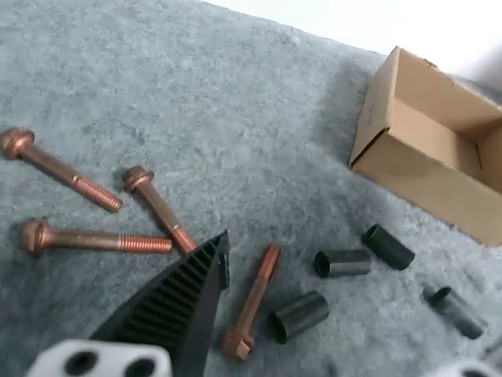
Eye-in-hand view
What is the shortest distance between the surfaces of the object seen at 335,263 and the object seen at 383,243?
0.017 m
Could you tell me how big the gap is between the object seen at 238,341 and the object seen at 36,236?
0.050 m
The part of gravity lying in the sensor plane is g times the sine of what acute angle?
41 deg
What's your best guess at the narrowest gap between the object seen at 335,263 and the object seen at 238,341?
0.026 m
